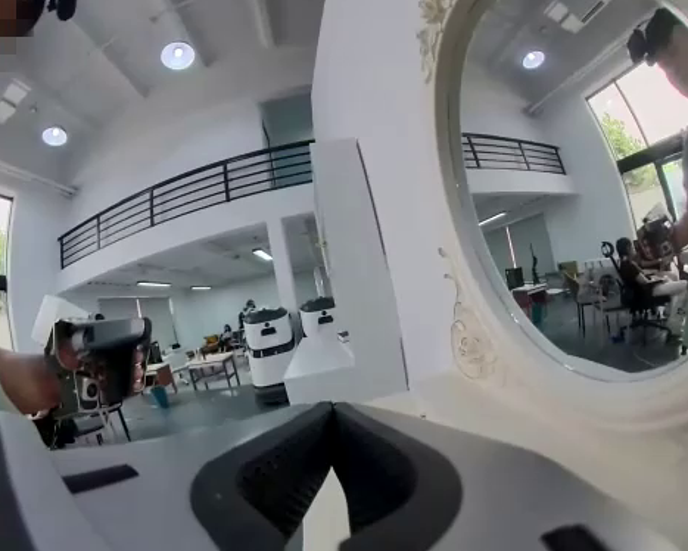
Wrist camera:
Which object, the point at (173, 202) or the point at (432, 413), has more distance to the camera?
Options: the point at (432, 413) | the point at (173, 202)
the point at (173, 202)
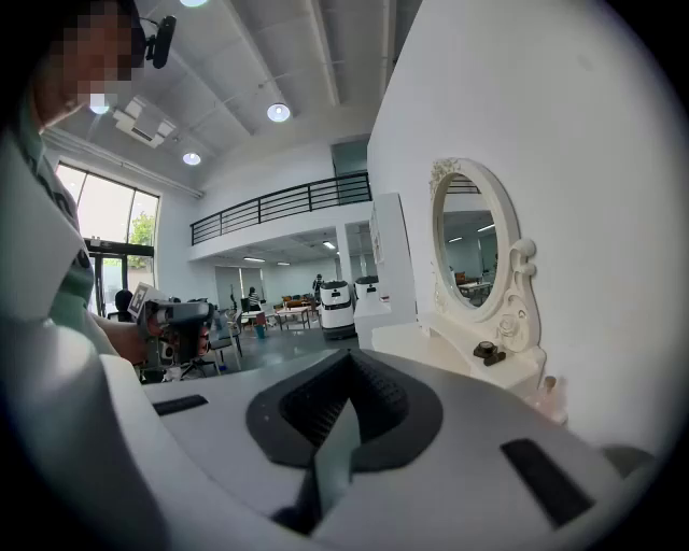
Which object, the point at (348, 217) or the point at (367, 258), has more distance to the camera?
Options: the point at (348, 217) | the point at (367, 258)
the point at (367, 258)
